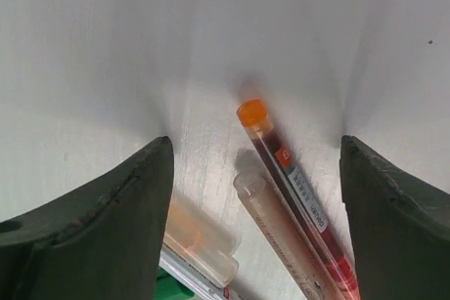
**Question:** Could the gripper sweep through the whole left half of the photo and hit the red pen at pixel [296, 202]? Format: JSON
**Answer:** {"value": "no"}

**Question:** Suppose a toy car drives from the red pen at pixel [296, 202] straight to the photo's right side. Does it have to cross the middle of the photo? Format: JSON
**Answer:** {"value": "no"}

